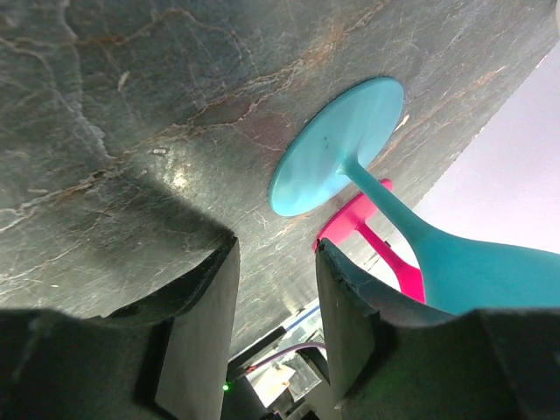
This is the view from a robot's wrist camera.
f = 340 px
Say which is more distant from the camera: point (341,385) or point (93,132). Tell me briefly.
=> Between point (341,385) and point (93,132), the object deeper in the scene is point (341,385).
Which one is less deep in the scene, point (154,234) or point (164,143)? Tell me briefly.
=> Between point (154,234) and point (164,143), the lens is nearest to point (164,143).
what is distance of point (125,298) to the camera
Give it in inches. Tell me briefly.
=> Seen from the camera, point (125,298) lies at a depth of 5.0 inches.
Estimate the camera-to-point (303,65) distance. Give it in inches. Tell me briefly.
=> Along the camera's viewing axis, point (303,65) is 3.6 inches out.
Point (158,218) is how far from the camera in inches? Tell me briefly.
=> The depth of point (158,218) is 4.1 inches.
